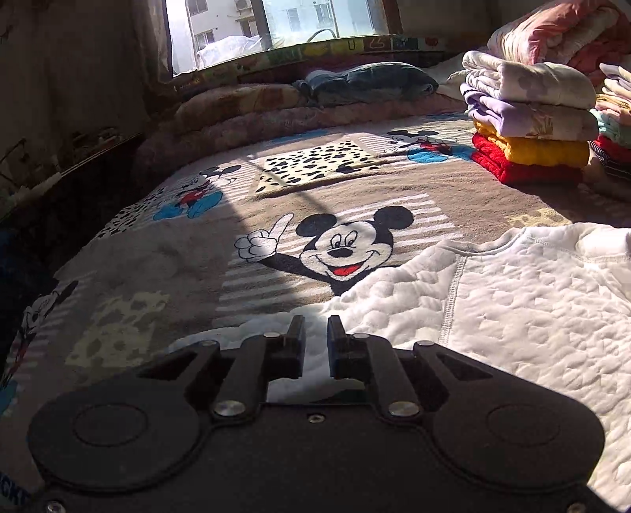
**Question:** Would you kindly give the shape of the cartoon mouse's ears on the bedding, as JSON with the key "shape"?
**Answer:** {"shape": "round"}

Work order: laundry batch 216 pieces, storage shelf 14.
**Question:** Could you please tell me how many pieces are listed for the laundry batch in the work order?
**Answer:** The work order lists 216 pieces for the laundry batch.

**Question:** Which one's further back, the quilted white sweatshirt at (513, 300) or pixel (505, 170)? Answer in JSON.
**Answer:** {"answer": "pixel (505, 170)"}

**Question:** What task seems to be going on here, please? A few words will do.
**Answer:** Folding and stacking clothes

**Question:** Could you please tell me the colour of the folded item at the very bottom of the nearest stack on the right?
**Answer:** Red

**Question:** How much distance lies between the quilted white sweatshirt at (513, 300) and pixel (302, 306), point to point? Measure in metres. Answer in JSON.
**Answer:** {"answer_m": 0.202}

